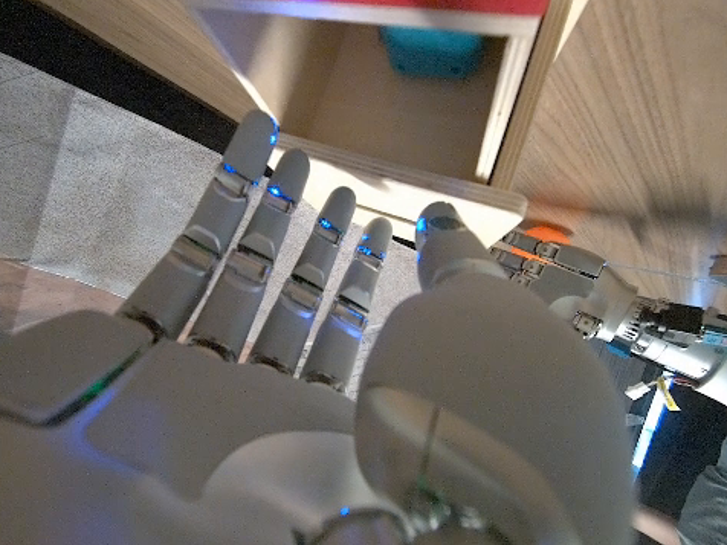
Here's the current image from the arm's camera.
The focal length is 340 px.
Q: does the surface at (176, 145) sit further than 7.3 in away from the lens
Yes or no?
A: Yes.
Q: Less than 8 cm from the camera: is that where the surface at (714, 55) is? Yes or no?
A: No.
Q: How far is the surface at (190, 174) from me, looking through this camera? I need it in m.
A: 0.448 m.
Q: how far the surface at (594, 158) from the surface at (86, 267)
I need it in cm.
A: 55.2 cm.
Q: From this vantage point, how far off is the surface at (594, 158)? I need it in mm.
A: 317 mm.
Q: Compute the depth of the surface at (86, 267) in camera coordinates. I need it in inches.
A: 15.2 in.
